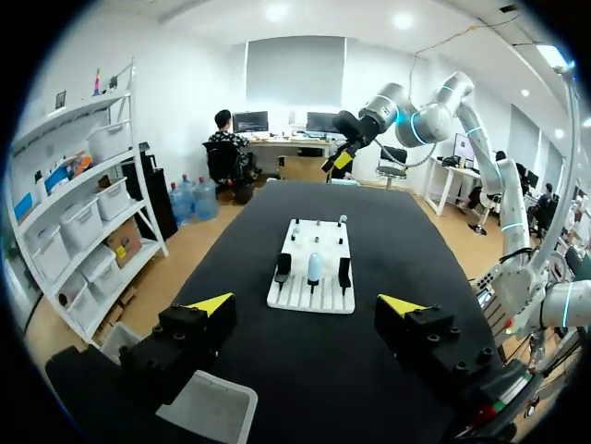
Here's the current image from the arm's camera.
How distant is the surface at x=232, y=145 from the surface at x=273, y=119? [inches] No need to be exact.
45 in
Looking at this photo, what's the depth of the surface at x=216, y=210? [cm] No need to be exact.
205 cm
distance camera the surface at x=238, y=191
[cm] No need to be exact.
229 cm
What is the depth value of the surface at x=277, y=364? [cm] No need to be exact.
23 cm
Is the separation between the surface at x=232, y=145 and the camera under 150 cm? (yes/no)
no
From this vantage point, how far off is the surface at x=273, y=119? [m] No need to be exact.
2.74 m
